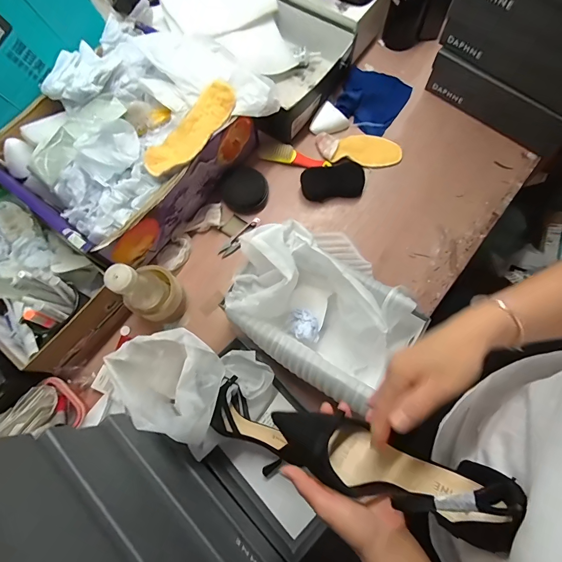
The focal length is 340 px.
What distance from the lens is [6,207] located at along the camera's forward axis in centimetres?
60.2

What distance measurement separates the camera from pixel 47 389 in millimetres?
552

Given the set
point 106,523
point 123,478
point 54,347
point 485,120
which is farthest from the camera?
point 485,120

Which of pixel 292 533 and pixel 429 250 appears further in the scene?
pixel 429 250

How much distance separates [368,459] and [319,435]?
59 mm

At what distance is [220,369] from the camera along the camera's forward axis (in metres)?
0.484

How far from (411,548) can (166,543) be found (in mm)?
253

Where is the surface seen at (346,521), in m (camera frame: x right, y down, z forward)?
(0.064, 0.233, 0.330)

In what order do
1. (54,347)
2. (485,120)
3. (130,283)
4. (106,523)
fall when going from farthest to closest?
(485,120), (54,347), (130,283), (106,523)

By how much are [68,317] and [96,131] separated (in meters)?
0.308

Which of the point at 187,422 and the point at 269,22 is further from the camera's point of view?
the point at 269,22

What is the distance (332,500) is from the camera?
34.2 centimetres

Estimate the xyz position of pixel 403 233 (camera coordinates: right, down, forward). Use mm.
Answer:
(241, -93, 671)

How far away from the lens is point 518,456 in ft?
0.966

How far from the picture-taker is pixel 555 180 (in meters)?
0.984

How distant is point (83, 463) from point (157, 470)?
81mm

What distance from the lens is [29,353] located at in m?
0.535

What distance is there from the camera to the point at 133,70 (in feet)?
2.005

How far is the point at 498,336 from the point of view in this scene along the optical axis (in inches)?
12.45

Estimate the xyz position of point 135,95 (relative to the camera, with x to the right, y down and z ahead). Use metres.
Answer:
(-0.256, -0.327, 0.604)

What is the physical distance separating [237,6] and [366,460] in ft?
2.955

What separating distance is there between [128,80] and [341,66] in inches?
16.71

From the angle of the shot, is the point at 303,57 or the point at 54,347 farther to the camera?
the point at 303,57
